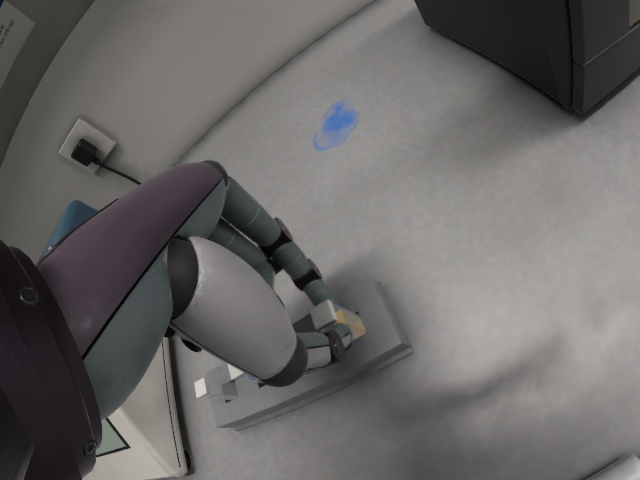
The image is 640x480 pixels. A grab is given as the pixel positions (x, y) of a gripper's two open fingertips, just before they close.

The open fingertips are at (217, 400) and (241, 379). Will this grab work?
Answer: Yes

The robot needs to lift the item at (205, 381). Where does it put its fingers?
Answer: [[216, 397], [243, 383]]

